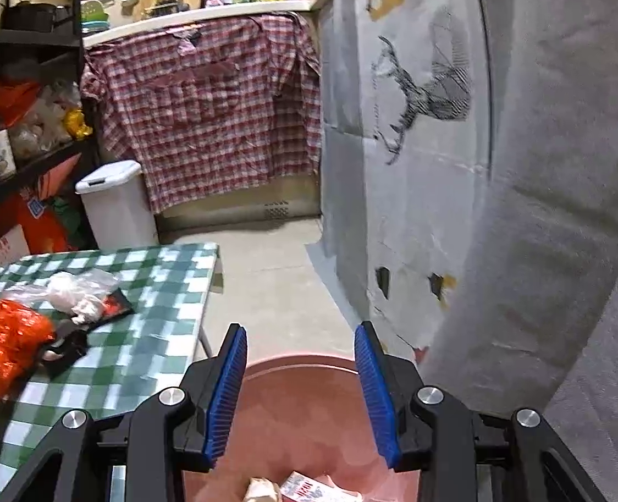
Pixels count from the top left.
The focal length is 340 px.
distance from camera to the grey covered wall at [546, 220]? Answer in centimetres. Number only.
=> 18.0
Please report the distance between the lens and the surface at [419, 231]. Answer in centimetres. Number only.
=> 42.7
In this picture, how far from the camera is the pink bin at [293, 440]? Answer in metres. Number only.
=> 0.412
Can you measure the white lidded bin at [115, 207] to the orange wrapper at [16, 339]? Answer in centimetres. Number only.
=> 75.2
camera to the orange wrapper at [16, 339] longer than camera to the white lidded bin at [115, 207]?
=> no
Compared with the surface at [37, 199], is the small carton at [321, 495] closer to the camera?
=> yes
